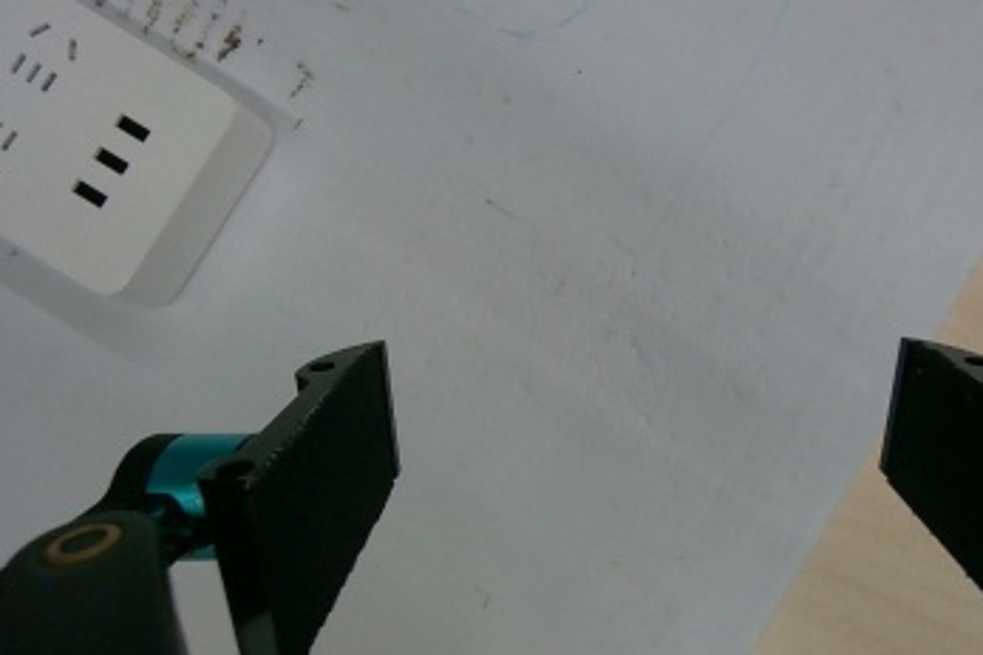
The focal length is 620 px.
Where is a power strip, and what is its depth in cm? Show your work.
Position in the image: (123, 148)
Opposite edges: (17, 249), (142, 43)
Apparent size = √((142 - 17)² + (249 - 43)²) = 241 px
Physical size ≈ 8.5 cm
Distance from the camera = focal length × physical size / apparent size = 620 × 8.5 / 241 = 21.9 cm
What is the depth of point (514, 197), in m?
0.248
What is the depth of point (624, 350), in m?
0.246
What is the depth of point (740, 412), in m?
0.246
